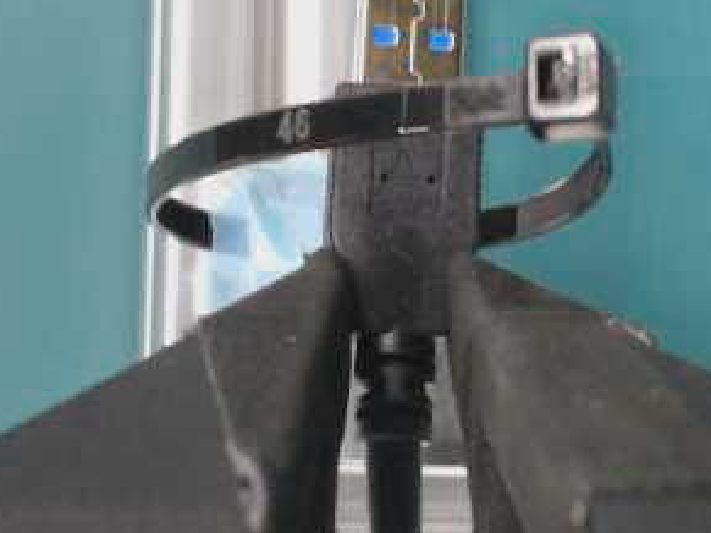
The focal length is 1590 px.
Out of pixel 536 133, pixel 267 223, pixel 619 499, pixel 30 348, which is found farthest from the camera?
pixel 30 348

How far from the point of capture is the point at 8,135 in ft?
0.752

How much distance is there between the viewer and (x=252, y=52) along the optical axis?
0.697ft

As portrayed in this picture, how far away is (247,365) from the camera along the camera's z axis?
109mm

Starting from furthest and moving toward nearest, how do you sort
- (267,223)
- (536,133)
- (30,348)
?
(30,348) > (267,223) > (536,133)

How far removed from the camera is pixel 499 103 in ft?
0.514

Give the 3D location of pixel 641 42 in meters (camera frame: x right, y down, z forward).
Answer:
(0.046, -0.036, 0.256)

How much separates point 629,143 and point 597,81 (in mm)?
121

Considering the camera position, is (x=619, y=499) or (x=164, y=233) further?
(x=164, y=233)

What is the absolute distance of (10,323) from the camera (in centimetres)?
22.3

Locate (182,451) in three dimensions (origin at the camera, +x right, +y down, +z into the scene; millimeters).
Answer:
(-10, 10, 88)

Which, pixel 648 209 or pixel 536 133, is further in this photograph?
pixel 648 209

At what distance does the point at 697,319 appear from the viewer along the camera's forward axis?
24.6cm

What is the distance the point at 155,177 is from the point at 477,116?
3.5 cm

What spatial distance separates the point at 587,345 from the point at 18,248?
0.132m

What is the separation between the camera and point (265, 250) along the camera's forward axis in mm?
195

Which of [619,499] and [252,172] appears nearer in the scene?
[619,499]

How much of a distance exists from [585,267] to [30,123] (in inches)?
3.39

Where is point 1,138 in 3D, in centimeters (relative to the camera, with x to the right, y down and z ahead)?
(-5.1, -1.8, 22.9)

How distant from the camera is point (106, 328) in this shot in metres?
0.225

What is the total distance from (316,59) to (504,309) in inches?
3.76

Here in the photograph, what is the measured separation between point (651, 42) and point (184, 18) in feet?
0.276

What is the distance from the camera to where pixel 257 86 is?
0.212 m
